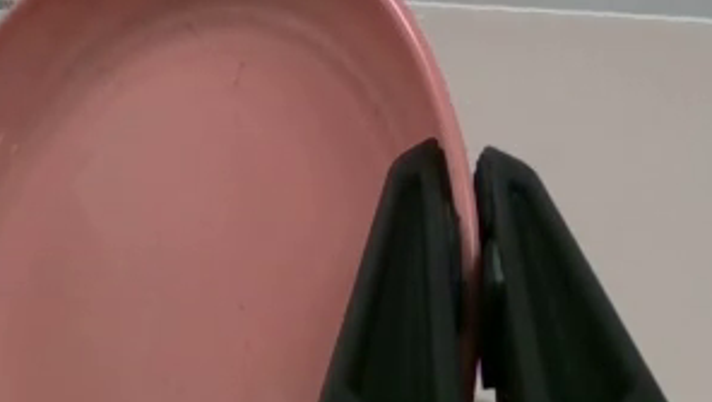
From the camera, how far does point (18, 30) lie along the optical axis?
7.56 inches

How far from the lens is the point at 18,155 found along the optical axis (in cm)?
19.9

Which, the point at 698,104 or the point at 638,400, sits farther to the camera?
the point at 698,104

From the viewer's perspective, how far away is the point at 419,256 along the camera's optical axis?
9.7 cm

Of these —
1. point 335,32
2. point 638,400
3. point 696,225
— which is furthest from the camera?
point 696,225

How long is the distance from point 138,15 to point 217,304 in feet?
0.240

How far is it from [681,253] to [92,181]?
0.293m

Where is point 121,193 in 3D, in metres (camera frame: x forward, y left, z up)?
(0.182, 0.053, 0.002)

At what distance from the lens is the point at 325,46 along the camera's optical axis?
0.155 meters

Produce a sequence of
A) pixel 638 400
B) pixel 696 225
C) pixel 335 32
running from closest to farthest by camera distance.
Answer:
pixel 638 400
pixel 335 32
pixel 696 225

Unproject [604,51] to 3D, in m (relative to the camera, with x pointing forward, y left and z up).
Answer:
(0.621, -0.200, 0.120)

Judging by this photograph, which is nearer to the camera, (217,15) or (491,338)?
(491,338)

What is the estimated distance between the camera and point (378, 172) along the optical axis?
0.141 metres

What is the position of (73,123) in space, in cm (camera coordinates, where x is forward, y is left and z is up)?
(19.6, 6.9, 1.9)

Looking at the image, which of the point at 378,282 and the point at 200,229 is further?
the point at 200,229

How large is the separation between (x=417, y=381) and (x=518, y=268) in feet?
0.067

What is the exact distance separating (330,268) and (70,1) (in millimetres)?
96

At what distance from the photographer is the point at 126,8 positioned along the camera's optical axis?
7.36 inches

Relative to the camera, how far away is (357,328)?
0.284ft

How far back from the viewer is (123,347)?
171mm

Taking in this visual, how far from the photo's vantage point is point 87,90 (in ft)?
0.639

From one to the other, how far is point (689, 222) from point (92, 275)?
320mm
